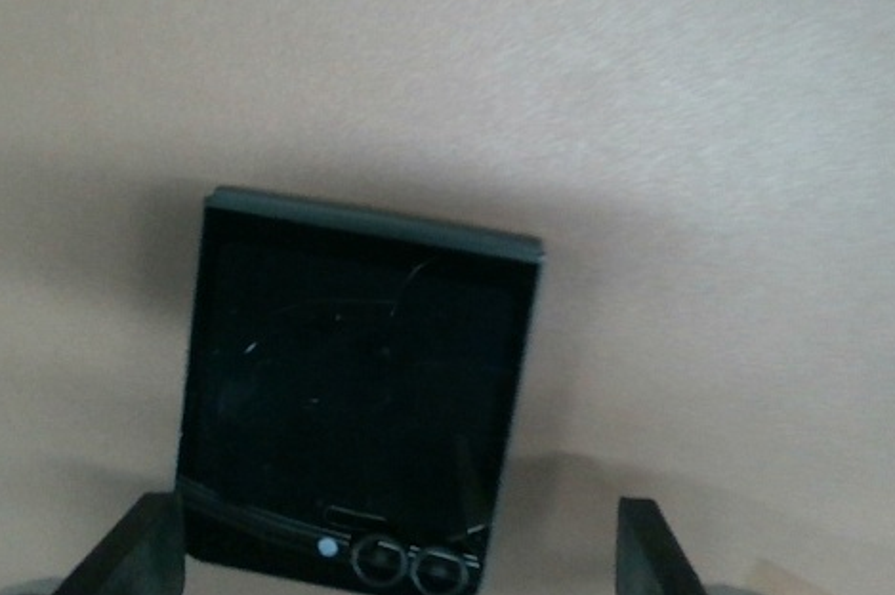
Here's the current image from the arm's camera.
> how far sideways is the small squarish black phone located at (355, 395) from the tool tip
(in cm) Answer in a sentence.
In the left-right direction, the small squarish black phone located at (355, 395) is displaced from the claw by 1.0 centimeters to the left.
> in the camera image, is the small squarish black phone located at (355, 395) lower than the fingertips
No.
